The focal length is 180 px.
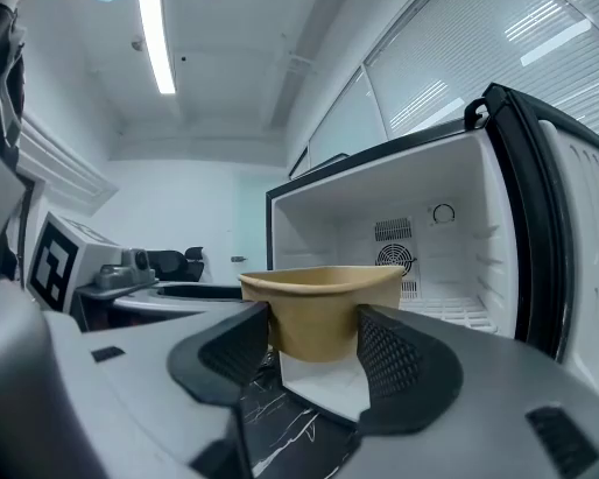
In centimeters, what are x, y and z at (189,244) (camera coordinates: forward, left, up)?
(217.1, 146.5, -8.3)

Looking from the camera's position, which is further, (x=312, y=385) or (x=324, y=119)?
(x=324, y=119)

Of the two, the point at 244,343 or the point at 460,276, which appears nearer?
the point at 244,343

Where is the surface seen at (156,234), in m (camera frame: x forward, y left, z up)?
(2.043, 1.919, 0.025)

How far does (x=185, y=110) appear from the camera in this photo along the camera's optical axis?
6.960 feet

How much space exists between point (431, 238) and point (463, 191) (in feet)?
0.40

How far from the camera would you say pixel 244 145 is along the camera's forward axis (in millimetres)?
2554

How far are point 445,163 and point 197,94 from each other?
3.14 m

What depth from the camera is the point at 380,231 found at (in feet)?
1.34

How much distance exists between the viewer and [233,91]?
198.2cm

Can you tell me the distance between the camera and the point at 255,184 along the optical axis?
2542mm

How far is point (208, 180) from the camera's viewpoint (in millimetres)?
2326

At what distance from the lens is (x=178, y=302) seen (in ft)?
0.34

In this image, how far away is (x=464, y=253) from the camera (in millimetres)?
272

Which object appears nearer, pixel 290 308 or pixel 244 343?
pixel 244 343

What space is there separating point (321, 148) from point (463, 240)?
1.61 metres

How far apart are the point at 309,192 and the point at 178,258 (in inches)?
38.70
